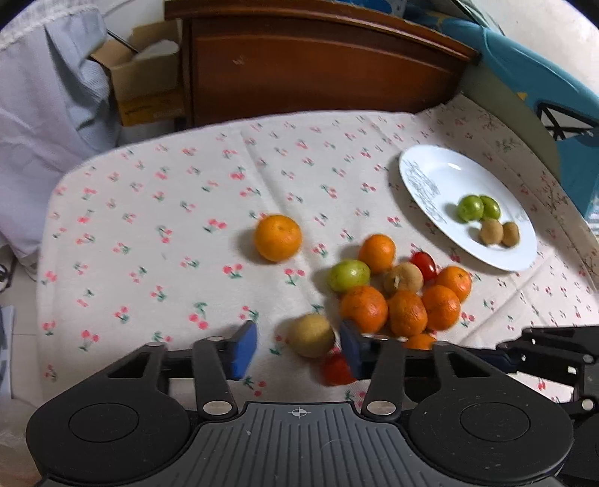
> Estimate depth: the tan fruit seen at x=312, y=335. No need to be exact.
The estimated depth of the tan fruit seen at x=312, y=335 from the camera is 155 mm.
> Estimate depth: the cardboard box seen at x=146, y=94. No need to be exact.
The estimated depth of the cardboard box seen at x=146, y=94 from the camera is 382 mm.
> Estimate depth: the spot at x=257, y=98. No need to be exact.
The estimated depth of the spot at x=257, y=98 from the camera is 350 mm.
> Estimate depth: the dark wooden cabinet seen at x=318, y=75. No need to be exact.
The estimated depth of the dark wooden cabinet seen at x=318, y=75 from the camera is 339 mm.
> Estimate depth: the red tomato seen at x=337, y=369. No need to be exact.
The estimated depth of the red tomato seen at x=337, y=369 from the camera is 151 mm.
> Estimate depth: the spot at x=110, y=217. No need to be exact.
The estimated depth of the spot at x=110, y=217 from the camera is 204 mm.
> So which is further, the spot at x=108, y=157 or the spot at x=288, y=356?
Between the spot at x=108, y=157 and the spot at x=288, y=356, the more distant from the lens is the spot at x=108, y=157.
